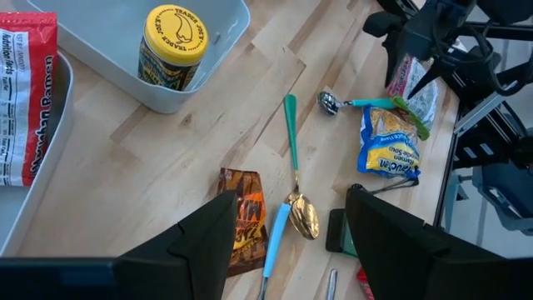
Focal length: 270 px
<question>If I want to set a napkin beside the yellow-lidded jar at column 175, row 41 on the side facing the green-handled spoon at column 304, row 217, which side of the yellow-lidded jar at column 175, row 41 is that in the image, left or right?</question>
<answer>Right.</answer>
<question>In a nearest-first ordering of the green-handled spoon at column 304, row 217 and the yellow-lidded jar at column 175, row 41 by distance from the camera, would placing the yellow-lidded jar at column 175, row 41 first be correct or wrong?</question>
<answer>Correct.</answer>
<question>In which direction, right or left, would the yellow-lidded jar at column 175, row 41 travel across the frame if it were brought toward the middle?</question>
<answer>Right.</answer>
